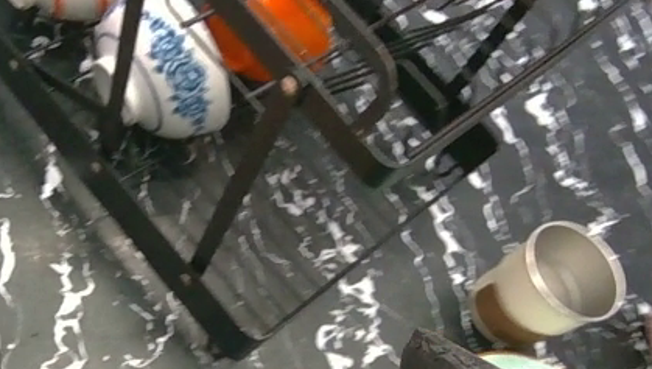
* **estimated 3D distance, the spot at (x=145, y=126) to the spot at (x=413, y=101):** 0.238 metres.
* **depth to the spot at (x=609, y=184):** 0.705 metres.
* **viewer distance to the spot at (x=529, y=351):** 0.563 metres.
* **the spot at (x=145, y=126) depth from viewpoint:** 0.471 metres.
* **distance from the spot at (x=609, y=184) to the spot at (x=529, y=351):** 0.221 metres.
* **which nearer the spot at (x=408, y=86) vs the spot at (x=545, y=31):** The spot at (x=408, y=86).
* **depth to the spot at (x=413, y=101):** 0.600 metres.
